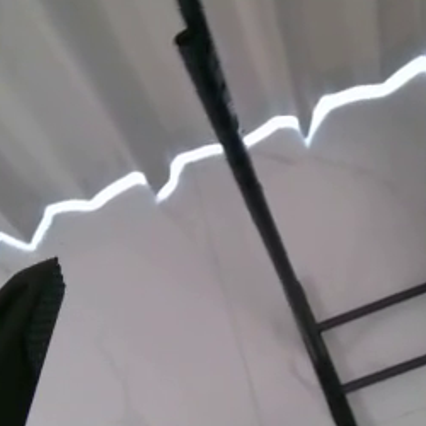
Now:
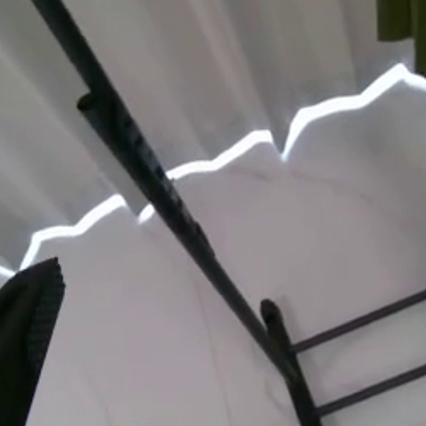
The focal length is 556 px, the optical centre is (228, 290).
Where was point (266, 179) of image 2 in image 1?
[289, 163]
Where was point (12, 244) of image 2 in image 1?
[25, 215]
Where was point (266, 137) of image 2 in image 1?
[289, 122]
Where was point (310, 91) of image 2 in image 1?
[334, 78]
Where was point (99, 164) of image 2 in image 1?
[125, 136]
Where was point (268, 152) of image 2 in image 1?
[290, 137]
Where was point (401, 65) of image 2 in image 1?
[423, 56]
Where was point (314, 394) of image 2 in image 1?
[339, 371]
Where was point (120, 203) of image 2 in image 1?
[138, 180]
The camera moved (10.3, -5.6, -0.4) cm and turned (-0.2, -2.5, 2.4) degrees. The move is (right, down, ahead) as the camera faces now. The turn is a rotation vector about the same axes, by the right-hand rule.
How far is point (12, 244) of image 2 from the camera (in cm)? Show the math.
Same point in image 1: (25, 215)
Lens distortion: small
Corrected for the turn = (25, 215) rotated by (0.2, 2.5, -2.4) degrees = (49, 222)
Shift in x = 49 - 12 = 37 px
Pixels from centre = 49 - 228 = -179 px
Depth = (focal length · move right - pixels from centre · move ahead) / shift = (556 · 10.3 - (-179) · (-0.4)) / 37 = (5726.8 - 71.6) / 37 = 5655.2 / 37 = 152.8 cm
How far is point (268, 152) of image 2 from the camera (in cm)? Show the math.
Same point in image 1: (290, 137)
Lens distortion: small
Corrected for the turn = (290, 137) rotated by (0.2, 2.5, -2.4) degrees = (308, 131)
Shift in x = 308 - 268 = 40 px
Pixels from centre = 308 - 228 = 80 px
Depth = (focal length · move right - pixels from centre · move ahead) / shift = (556 · 10.3 - 80 · (-0.4)) / 40 = (5726.8 - (-32)) / 40 = 5758.8 / 40 = 144.0 cm
